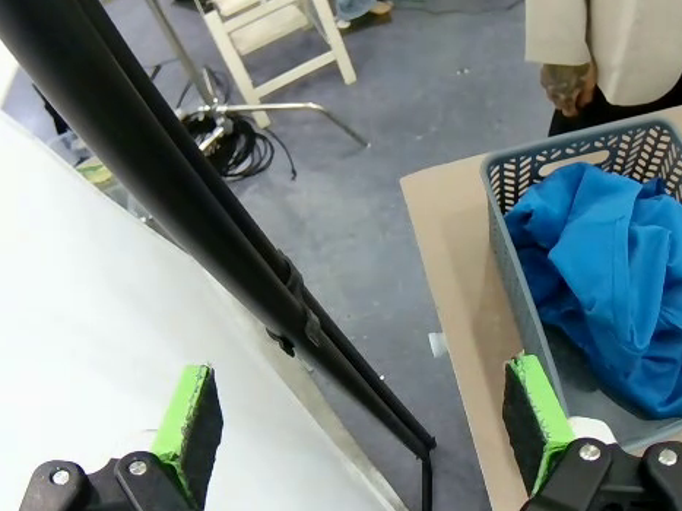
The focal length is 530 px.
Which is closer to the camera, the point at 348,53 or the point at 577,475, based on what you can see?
the point at 577,475

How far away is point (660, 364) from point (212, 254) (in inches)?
16.83

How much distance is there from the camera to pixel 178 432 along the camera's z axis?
11.1 centimetres

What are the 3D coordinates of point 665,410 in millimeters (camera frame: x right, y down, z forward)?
(310, 156, 431)

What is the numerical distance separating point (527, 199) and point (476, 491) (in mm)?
1040

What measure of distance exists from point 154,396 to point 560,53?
28.51 inches

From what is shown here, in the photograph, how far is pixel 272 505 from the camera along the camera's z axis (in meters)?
0.76

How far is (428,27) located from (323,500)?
178.4 cm

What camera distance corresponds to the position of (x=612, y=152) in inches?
19.89

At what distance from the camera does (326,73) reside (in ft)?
6.51

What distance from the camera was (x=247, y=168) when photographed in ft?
6.07

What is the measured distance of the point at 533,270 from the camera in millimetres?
514

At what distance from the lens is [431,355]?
142.6cm

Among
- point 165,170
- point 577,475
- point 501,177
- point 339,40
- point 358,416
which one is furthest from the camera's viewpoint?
point 339,40

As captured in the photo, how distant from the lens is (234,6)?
1.67 meters

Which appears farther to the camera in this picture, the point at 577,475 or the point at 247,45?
the point at 247,45

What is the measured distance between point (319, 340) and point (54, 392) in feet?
1.17

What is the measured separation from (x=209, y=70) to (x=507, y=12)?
1268 mm

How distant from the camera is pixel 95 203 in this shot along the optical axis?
112.8cm

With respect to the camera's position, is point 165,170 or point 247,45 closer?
point 165,170

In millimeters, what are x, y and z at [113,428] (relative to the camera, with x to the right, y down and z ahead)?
(-271, 205, 566)

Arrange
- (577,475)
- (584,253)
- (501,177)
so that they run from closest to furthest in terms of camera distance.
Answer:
(577,475) < (584,253) < (501,177)

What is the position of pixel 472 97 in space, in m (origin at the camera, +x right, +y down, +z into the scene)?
(0.462, -0.561, 1.779)
